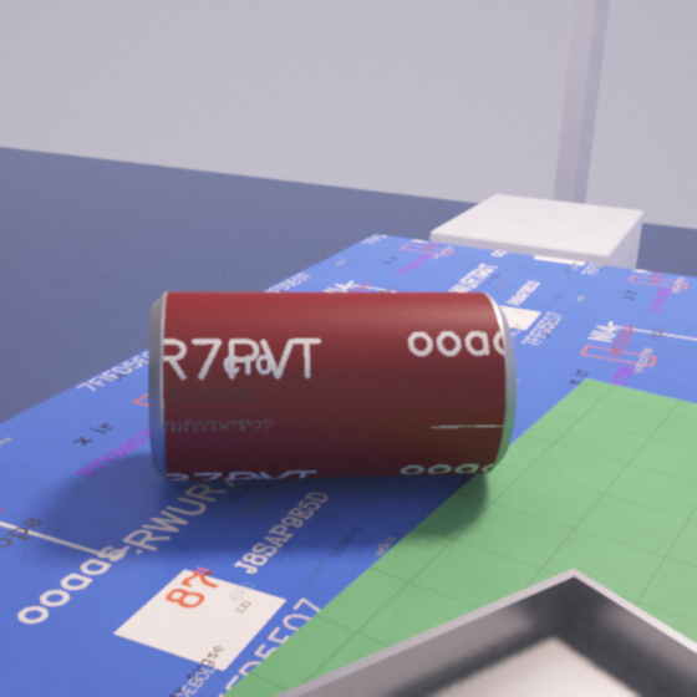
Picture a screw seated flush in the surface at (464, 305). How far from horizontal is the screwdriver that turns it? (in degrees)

77 degrees

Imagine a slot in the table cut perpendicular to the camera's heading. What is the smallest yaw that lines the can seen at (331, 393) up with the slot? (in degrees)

7 degrees

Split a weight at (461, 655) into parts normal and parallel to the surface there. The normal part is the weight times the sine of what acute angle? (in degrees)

0 degrees

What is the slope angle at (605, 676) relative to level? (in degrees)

0 degrees

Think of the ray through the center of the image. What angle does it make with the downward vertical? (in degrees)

70 degrees

